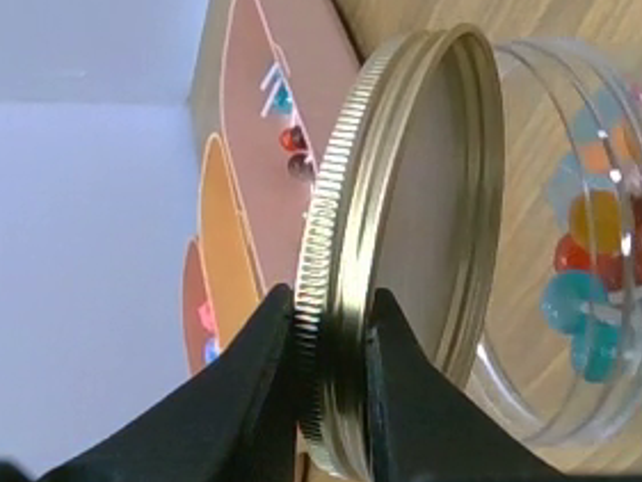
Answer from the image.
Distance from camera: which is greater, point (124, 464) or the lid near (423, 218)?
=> the lid near (423, 218)
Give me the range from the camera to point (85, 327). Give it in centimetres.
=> approx. 77.2 centimetres
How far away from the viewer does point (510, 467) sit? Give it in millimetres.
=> approx. 79 millimetres
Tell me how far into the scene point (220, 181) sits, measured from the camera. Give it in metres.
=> approx. 0.571 metres
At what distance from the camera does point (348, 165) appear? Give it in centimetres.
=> approx. 13.7 centimetres
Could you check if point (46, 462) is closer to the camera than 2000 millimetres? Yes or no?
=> yes
